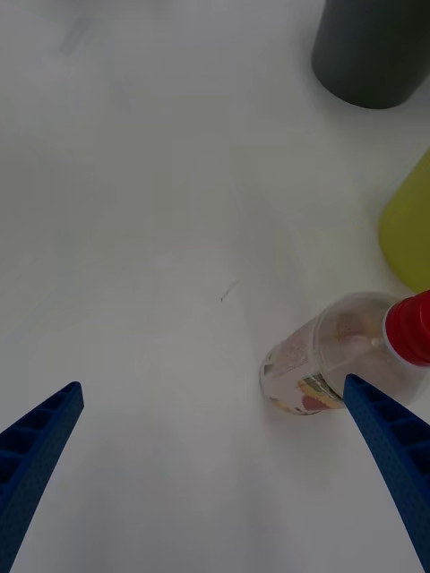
**Question:** What's the z-distance of the bottle @ [340, 363] from the camera? Use a full sentence.
**Answer:** The picture puts the bottle @ [340, 363] at a depth of 18.2 cm.

